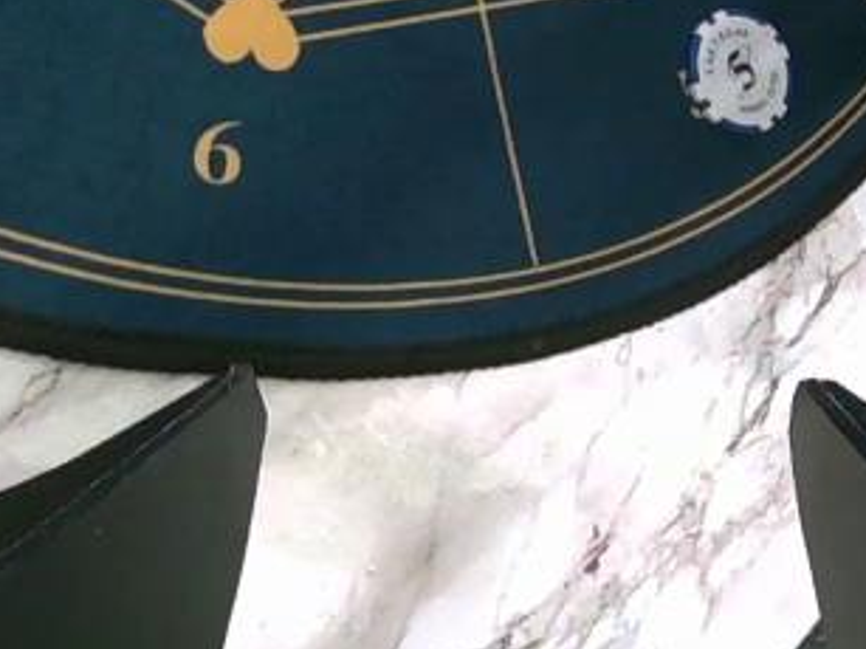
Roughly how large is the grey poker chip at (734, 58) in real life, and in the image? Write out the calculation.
Physical size ≈ 3.8 cm
Endpoints: (734, 12), (734, 131)
Size in pixels = 131 − 12 = 119 px
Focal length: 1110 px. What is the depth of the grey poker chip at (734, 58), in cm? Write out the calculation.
Depth = focal length × physical size / size in pixels = 1110 × 3.8 / 119 = 35.4 cm
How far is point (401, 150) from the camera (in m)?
0.299
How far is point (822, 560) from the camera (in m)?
0.131
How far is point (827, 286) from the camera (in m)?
0.373
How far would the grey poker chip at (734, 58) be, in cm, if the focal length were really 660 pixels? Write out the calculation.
Depth = focal length × physical size / size in pixels = 660 × 3.8 / 119 = 21.1 cm
